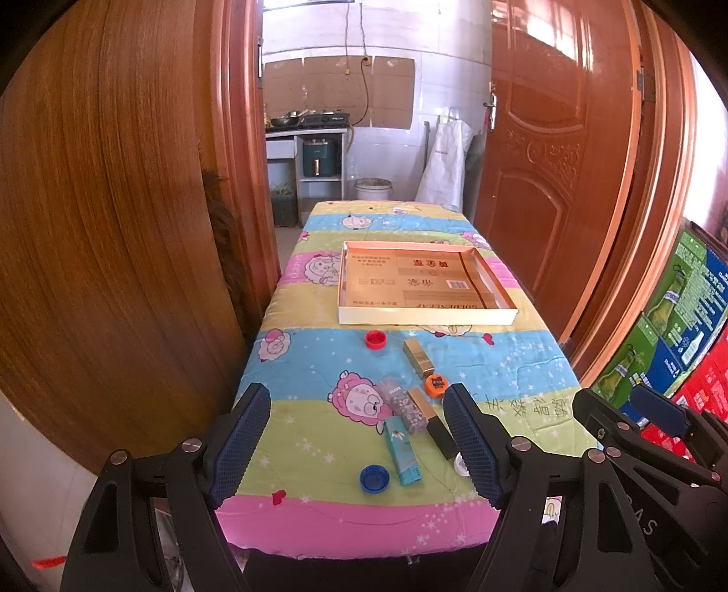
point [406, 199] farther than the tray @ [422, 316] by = 72.4 inches
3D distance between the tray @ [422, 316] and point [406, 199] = 82.9 inches
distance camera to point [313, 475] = 9.9 inches
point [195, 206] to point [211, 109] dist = 5.8 inches
